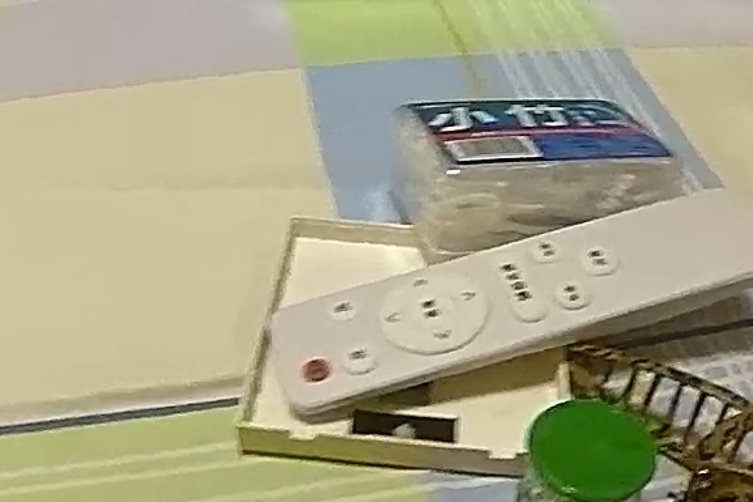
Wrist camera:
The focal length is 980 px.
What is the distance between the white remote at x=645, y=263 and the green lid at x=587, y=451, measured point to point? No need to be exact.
~74 millimeters
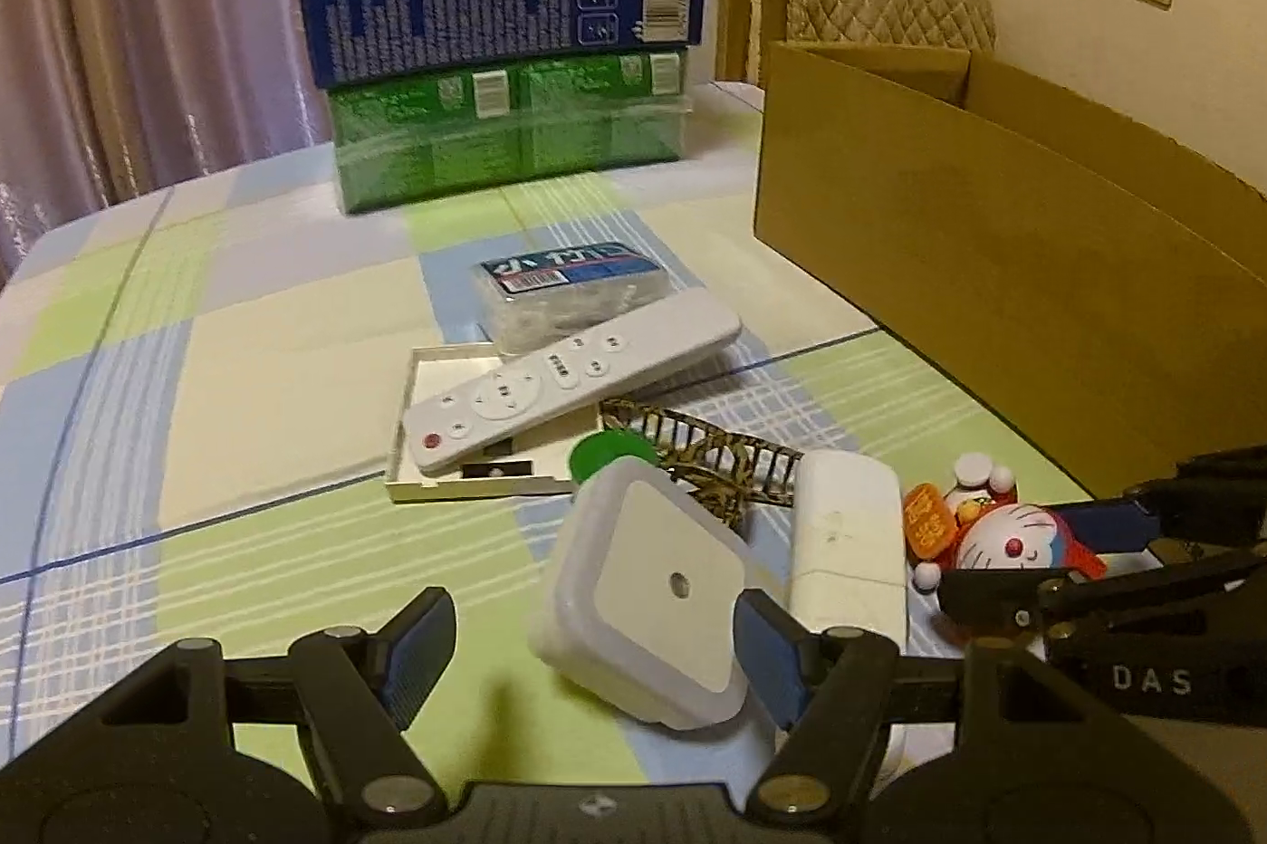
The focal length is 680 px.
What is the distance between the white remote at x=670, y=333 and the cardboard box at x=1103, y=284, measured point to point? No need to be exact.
~184 millimeters
